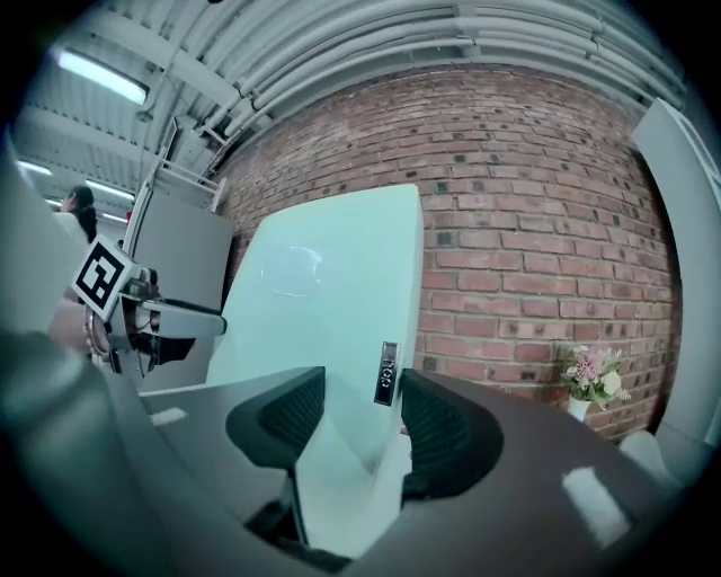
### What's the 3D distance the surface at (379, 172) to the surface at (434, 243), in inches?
13.3 inches

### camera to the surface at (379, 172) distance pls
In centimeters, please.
55.0 centimeters

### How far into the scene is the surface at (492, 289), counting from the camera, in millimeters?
374 millimeters

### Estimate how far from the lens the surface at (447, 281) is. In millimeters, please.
424 millimeters

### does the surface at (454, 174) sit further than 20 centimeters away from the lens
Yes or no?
yes

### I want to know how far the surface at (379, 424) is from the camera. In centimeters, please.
8.0 centimeters

